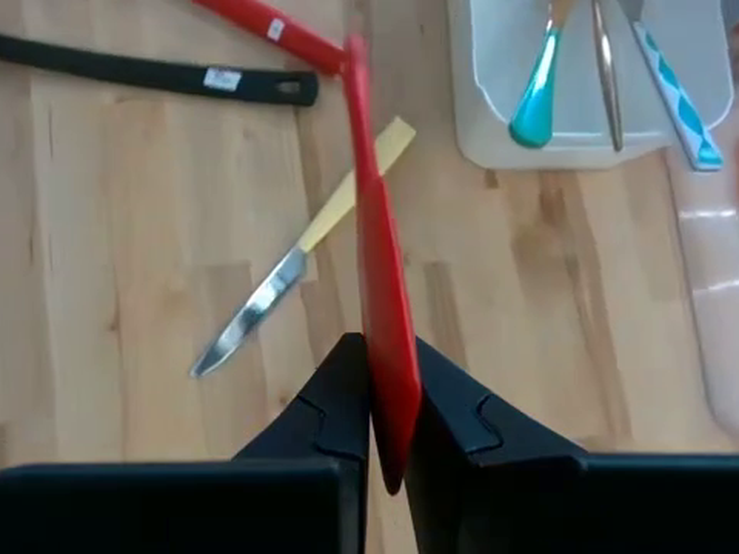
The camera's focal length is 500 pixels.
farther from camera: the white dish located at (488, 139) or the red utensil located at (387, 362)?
The white dish.

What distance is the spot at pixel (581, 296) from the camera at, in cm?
Its depth is about 34.5 centimetres.

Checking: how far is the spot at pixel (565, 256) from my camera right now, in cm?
The spot at pixel (565, 256) sits about 34.7 centimetres away.

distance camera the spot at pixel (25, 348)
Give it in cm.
The spot at pixel (25, 348) sits about 30.4 centimetres away.

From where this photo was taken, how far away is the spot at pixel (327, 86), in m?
Approximately 0.345 metres.

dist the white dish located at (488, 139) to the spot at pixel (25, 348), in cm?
Somewhere around 31.6 centimetres.

